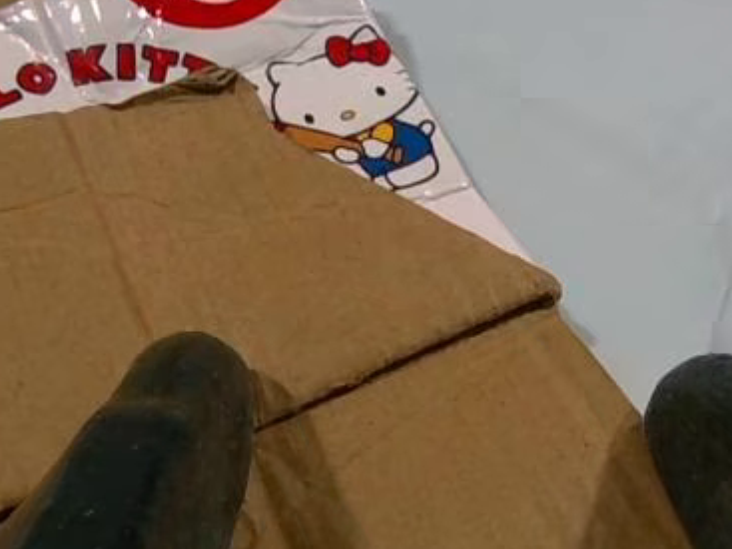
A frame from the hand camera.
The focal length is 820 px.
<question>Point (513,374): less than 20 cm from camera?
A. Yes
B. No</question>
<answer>A</answer>
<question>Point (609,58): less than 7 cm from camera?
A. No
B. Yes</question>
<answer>A</answer>
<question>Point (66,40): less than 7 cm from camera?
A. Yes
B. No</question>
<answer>B</answer>
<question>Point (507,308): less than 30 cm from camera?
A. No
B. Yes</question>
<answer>B</answer>
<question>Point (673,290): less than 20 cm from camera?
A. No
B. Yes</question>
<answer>B</answer>
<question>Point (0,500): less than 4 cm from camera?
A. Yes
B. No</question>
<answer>B</answer>
